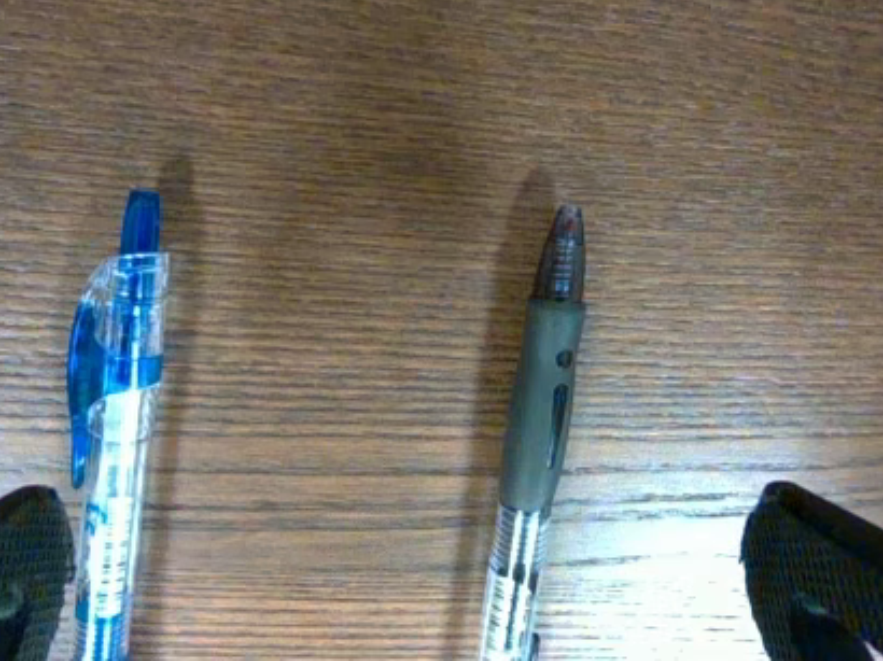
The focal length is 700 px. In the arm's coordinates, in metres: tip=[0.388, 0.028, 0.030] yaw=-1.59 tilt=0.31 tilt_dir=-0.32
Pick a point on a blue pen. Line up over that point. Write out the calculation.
Blue pen: at (119, 319)
Where the gripper would land: (395, 417)
Error right in the picture ≈ -0.046 m
Error up in the picture ≈ 0.022 m
Picture right, in the arm's axes = (cos(yaw), sin(yaw)) = (cos(-1.59), sin(-1.59)) = (-0.019, -1.000)
Picture up, in the arm's axes = (-sin(yaw), cos(yaw)) = (1.000, -0.019)
Move = error right × picture right + error up × picture up = -0.046 × (-0.019, -1.000) + 0.022 × (1.000, -0.019) = (0.023, 0.046) m
New position = tip + move = (0.388, 0.028) + (0.023, 0.046) = (0.411, 0.074) m
Distance to move = √(0.023² + 0.046²) = 0.051 m
Lined up already (within 0.02 m)? 0.051 ≥ 0.02, so no
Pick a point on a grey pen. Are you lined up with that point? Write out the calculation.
Grey pen: at (543, 384)
Where the gripper would land: (395, 417)
Error right in the picture ≈ 0.027 m
Error up in the picture ≈ 0.009 m
Picture right, in the arm's axes = (cos(yaw), sin(yaw)) = (cos(-1.59), sin(-1.59)) = (-0.019, -1.000)
Picture up, in the arm's axes = (-sin(yaw), cos(yaw)) = (1.000, -0.019)
Move = error right × picture right + error up × picture up = 0.027 × (-0.019, -1.000) + 0.009 × (1.000, -0.019) = (0.008, -0.027) m
New position = tip + move = (0.388, 0.028) + (0.008, -0.027) = (0.396, 0.001) m
Distance to move = √(0.008² + (-0.027)²) = 0.028 m
Lined up (within 0.02 m)? 0.028 ≥ 0.02, so no
